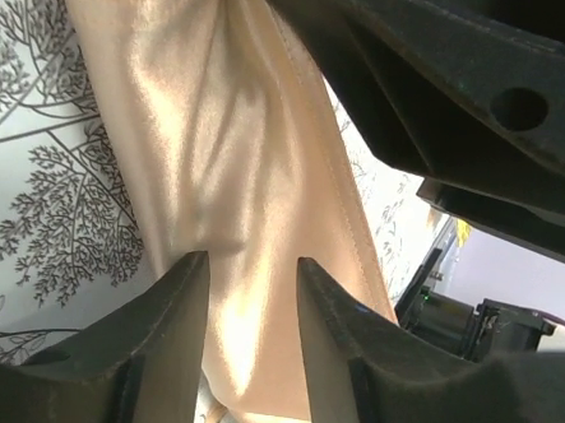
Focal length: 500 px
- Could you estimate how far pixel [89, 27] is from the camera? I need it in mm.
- 91 millimeters
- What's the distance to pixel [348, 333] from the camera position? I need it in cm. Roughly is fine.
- 9 centimeters
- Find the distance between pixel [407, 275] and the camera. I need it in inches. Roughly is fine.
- 21 inches
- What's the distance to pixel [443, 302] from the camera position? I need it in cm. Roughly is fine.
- 56 centimeters
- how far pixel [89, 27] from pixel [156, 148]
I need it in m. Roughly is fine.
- 0.03 meters
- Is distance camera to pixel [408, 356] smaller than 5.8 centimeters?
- No
